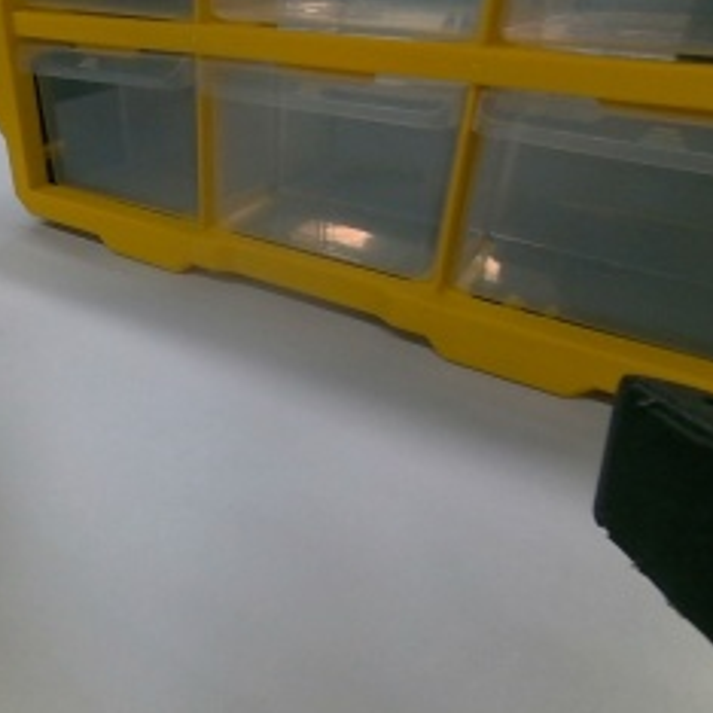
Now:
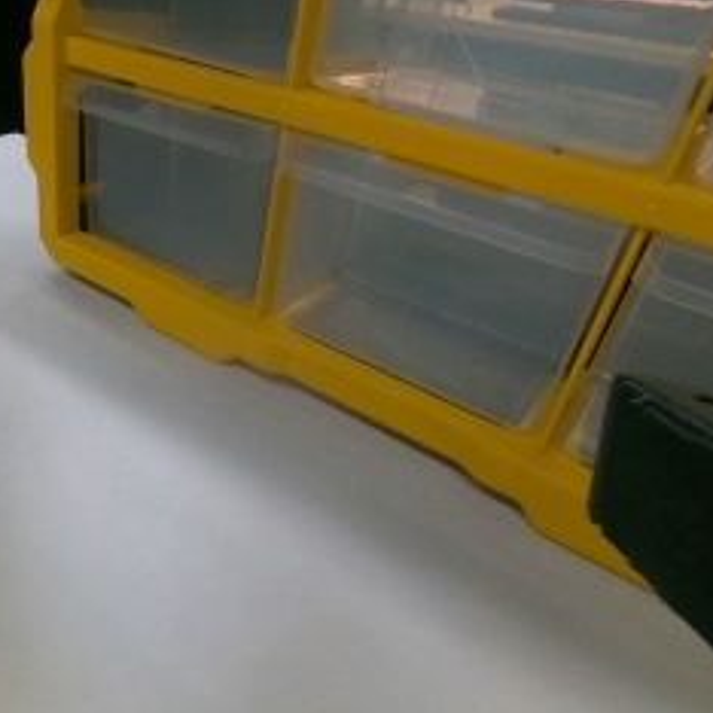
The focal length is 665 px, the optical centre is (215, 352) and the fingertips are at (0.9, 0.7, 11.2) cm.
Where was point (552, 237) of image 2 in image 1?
[409, 105]
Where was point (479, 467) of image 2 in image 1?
[393, 316]
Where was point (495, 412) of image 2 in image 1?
[402, 269]
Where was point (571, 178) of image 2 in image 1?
[416, 55]
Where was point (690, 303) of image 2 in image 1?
[515, 136]
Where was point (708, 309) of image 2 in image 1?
[526, 138]
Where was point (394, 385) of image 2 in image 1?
[320, 263]
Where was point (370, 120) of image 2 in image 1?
[261, 37]
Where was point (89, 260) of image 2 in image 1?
[60, 206]
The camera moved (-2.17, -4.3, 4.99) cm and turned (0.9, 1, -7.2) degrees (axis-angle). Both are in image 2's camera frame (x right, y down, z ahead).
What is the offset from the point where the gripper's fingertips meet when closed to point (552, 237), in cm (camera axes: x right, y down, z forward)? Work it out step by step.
Match in image 1: (409, 105)
Lens distortion: small
With the camera's turn undone = (409, 105) rotated by (-0.9, -1, 7.2) degrees = (424, 143)
Shift in x = 424 − 552 = -128 px
Pixels from centre = 424 − 215 = 209 px
Depth = (focal length × move right − pixels from centre × move ahead) / shift = (665 × (-2.17) − 209 × 4.99) / (-128) = (-1443.05 − 1042.91) / (-128) = -2485.96 / (-128) = 19.4 cm
Right of the camera = (x − centre x) × depth / focal length = (552 − 215) × 19.4 / 665 = 9.8 cm
Down from the camera = (y − centre y) × depth / focal length = (237 − 352) × 19.4 / 665 = -3.4 cm
Offset = (right, down, depth) − fingertips = (9.8, -3.4, 19.4) − (0.9, 0.7, 11.2) = (8.9, -4.1, 8.2) cm
Between the fingers? no
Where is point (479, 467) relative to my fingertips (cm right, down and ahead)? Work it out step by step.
Match in image 1: (393, 316)
Lens distortion: small
With the camera's turn undone = (393, 316) rotated by (-0.9, -1, 7.2) degrees = (383, 348)
Shift in y = 348 − 467 = -119 px
Pixels from centre = 348 − 352 = -4 px
Depth = (focal length × move down − pixels from centre × move ahead) / shift = (665 × (-4.3) − (-4) × 4.99) / (-119) = (-2859.5 − (-19.96)) / (-119) = -2839.54 / (-119) = 23.9 cm
Right of the camera = (x − centre x) × depth / focal length = (479 − 215) × 23.9 / 665 = 9.5 cm
Down from the camera = (y − centre y) × depth / focal length = (467 − 352) × 23.9 / 665 = 4.1 cm
Offset = (right, down, depth) − fingertips = (9.5, 4.1, 23.9) − (0.9, 0.7, 11.2) = (8.6, 3.4, 12.7) cm
Between the fingers? no
